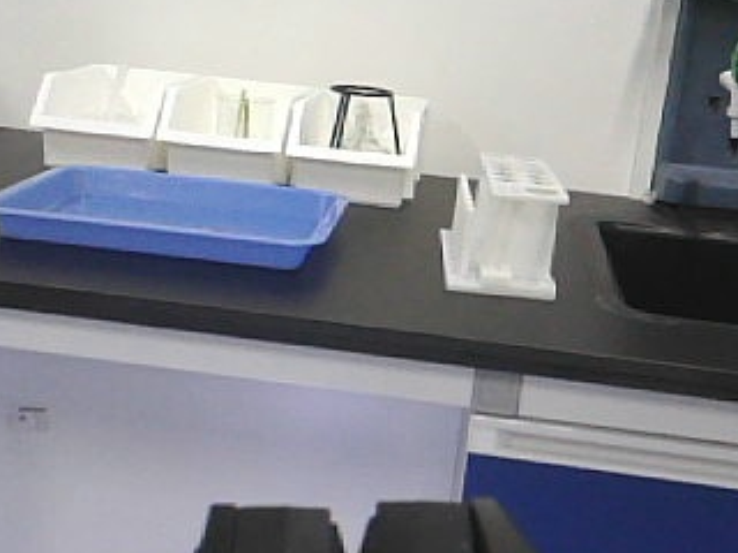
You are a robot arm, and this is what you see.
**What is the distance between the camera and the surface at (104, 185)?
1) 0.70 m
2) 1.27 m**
2) 1.27 m

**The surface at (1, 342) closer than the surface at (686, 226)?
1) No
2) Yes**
2) Yes

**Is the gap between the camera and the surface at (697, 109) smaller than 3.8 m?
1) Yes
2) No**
1) Yes

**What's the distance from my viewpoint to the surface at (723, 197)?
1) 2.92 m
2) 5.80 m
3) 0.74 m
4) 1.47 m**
4) 1.47 m

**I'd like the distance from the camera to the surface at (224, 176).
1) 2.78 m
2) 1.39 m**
2) 1.39 m

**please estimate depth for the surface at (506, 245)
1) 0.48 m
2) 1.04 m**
2) 1.04 m

